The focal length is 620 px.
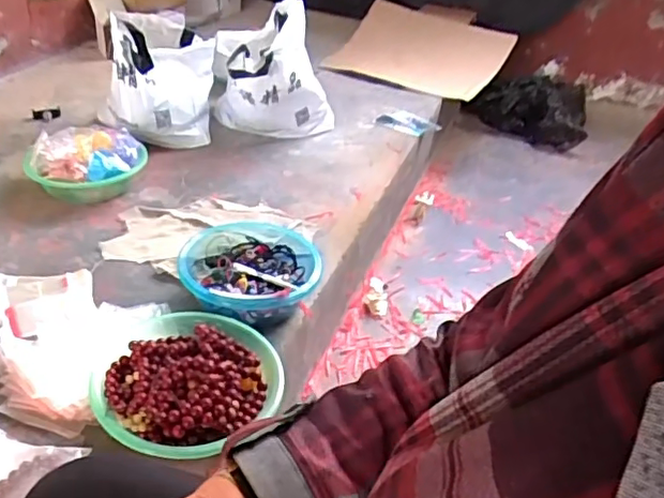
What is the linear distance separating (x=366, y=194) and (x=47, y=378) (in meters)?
0.790

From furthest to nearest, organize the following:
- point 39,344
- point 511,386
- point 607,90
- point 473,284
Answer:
point 607,90 > point 473,284 > point 39,344 > point 511,386

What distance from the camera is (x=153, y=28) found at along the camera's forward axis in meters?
1.476

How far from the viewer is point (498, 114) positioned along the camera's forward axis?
2.164 m

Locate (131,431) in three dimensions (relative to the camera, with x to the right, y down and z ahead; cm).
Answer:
(-24.1, 21.8, 71.2)

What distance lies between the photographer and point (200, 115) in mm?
1525

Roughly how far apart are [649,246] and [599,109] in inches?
95.54

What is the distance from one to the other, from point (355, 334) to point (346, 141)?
547mm

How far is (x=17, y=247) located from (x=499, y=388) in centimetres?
103.2

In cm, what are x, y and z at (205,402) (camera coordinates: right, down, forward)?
(-14.9, 17.9, 70.4)

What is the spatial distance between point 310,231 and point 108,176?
0.410 metres

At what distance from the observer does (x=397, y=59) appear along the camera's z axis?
2.022m

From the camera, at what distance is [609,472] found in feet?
0.628

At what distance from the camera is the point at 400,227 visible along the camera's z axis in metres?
1.609

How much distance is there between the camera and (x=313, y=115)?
1.544 metres

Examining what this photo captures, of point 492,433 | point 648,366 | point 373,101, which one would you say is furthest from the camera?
point 373,101

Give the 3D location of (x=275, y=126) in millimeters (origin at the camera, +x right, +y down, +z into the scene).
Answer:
(-142, -299, 1520)

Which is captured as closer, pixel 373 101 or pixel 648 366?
pixel 648 366

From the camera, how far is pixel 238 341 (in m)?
0.844

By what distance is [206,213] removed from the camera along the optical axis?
121.0 centimetres

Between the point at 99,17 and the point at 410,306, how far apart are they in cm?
149.1

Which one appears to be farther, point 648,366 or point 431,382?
point 431,382
